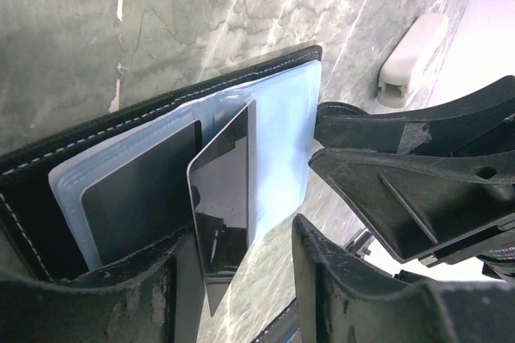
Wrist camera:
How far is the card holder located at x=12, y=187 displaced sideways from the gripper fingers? Left by 5.4 centimetres.
